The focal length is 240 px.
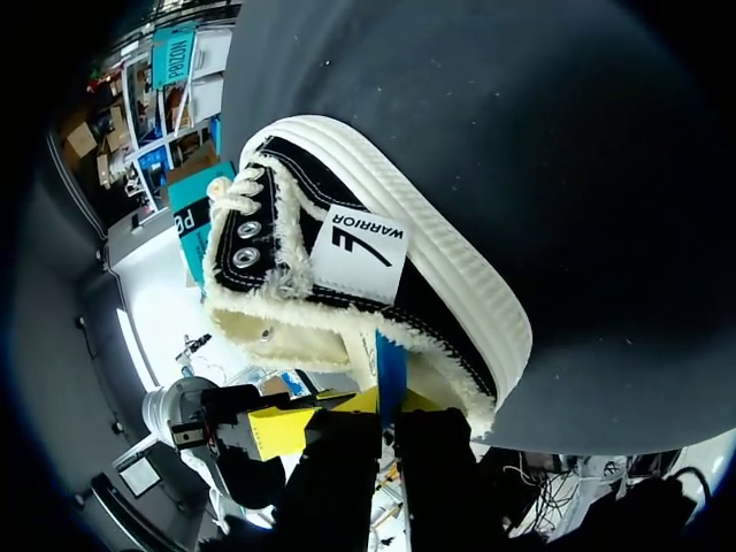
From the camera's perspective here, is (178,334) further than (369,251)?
Yes

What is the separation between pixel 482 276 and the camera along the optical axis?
3.82 inches

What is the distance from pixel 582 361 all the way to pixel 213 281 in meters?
0.165

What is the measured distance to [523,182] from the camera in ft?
0.251

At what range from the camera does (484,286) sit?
9.5cm

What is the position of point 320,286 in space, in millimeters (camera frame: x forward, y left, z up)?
(86, 23, 2)

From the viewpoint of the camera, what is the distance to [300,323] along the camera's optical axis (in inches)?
3.18

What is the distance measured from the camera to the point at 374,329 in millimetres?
84

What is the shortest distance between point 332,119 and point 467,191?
0.317 ft

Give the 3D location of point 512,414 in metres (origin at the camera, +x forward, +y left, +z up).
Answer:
(0.139, -0.091, -0.086)

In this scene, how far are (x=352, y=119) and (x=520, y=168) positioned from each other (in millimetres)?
104

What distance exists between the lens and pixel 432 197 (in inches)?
4.45

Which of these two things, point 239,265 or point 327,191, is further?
point 327,191

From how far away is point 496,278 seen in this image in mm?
99

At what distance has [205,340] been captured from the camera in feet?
4.664

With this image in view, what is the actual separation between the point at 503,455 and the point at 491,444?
3.821ft

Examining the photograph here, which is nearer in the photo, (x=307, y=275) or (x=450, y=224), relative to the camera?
(x=307, y=275)
